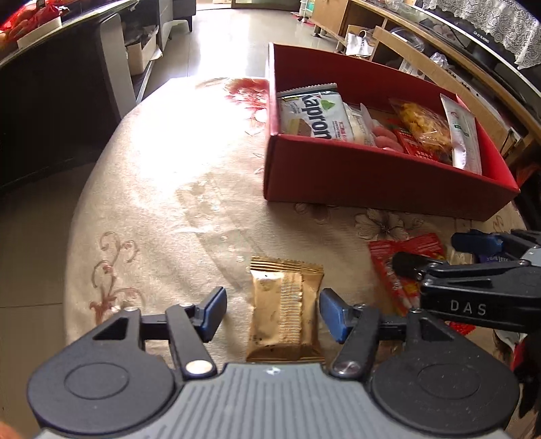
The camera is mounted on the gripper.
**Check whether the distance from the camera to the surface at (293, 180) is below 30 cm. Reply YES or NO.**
YES

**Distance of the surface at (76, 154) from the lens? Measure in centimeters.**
around 35.8 cm

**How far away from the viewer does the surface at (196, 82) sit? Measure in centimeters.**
around 27.4 cm

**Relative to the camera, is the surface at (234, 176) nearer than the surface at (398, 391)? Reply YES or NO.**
NO

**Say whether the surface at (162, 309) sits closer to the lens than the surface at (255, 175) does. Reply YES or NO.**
YES

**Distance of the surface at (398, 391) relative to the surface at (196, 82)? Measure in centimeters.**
around 35.2 cm

